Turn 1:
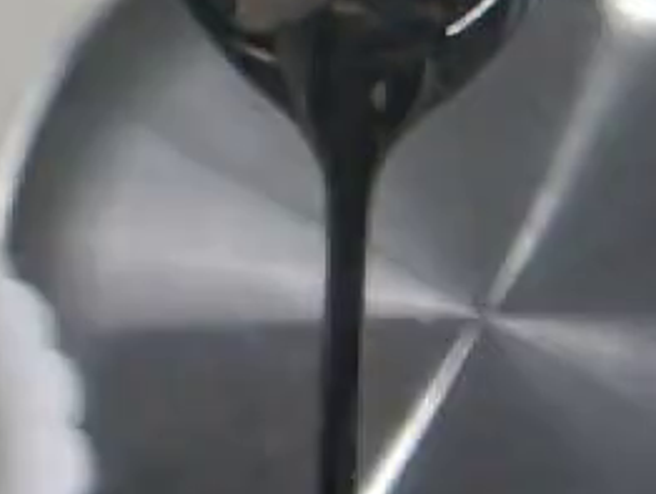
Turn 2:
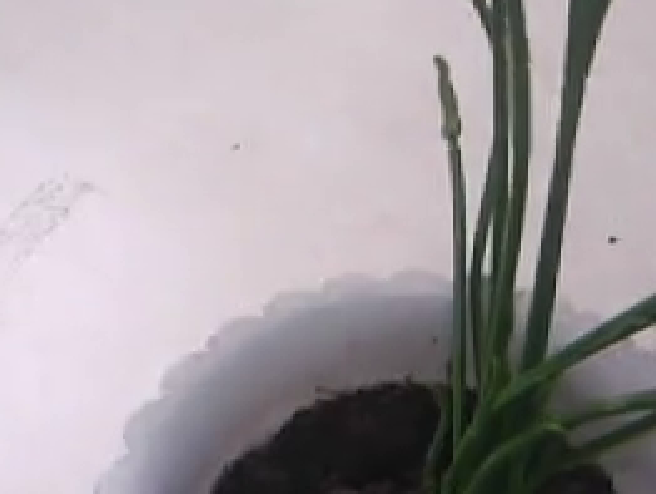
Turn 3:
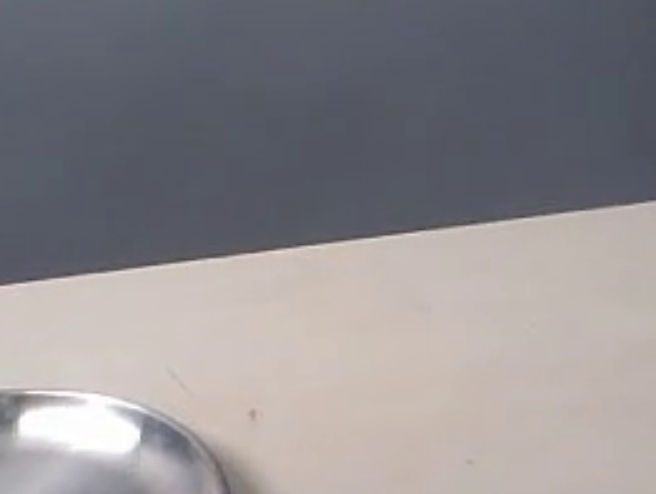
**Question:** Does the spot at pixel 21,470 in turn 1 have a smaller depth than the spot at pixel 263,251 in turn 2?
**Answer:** yep

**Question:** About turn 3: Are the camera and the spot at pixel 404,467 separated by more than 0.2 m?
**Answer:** yep

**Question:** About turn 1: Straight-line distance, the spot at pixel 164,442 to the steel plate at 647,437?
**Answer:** 0.129 m

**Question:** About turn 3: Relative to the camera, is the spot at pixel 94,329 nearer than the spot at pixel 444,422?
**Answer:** nope

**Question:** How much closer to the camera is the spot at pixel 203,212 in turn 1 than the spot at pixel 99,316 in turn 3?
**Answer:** 0.317 m

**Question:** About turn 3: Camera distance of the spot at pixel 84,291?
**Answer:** 0.653 m

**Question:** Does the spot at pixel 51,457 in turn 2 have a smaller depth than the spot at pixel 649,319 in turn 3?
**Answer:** yep

